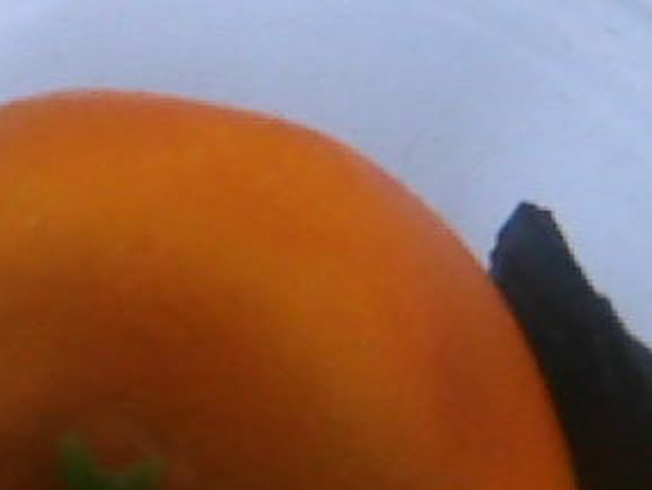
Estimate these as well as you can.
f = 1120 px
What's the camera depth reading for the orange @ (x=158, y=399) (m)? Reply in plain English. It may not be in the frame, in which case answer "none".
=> I'd say 0.080 m.
